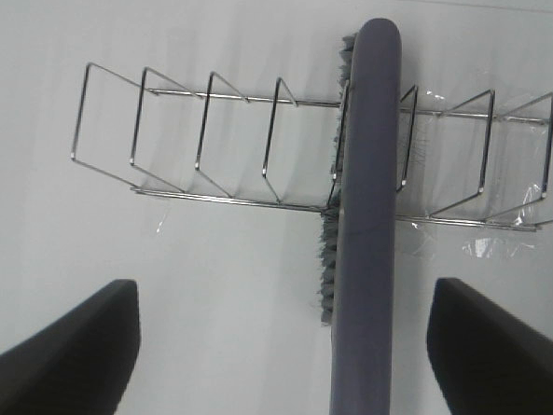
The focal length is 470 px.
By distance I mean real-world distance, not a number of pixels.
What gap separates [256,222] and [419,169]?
0.412ft

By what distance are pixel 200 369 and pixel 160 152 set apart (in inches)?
6.50

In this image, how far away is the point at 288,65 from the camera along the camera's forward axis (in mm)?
351

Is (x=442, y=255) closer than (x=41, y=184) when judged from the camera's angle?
Yes

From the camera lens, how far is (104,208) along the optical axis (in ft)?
1.189

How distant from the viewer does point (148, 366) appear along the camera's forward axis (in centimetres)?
35.5

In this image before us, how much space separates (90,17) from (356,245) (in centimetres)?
27.8

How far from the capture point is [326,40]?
0.349 meters

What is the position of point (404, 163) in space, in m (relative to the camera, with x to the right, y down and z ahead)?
(0.093, -0.032, 0.338)

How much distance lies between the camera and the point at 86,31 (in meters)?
0.367

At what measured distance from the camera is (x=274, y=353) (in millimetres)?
346

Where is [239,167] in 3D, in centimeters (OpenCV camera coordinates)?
(-2.8, -3.0, 35.3)

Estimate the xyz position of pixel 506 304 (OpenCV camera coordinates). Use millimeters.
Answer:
(162, 68, 330)

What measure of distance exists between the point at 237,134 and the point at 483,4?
0.204 m

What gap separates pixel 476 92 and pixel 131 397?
0.337 m

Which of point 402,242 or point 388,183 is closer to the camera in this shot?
point 388,183

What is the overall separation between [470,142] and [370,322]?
0.167m

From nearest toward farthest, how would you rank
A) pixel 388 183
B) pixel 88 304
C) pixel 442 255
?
pixel 88 304
pixel 388 183
pixel 442 255

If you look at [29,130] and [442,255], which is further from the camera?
[29,130]

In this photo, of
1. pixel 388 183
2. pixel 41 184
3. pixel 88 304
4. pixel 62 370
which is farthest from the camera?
pixel 41 184

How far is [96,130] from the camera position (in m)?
0.364

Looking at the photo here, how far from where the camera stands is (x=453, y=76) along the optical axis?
0.338 meters

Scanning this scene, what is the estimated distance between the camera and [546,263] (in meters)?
0.328
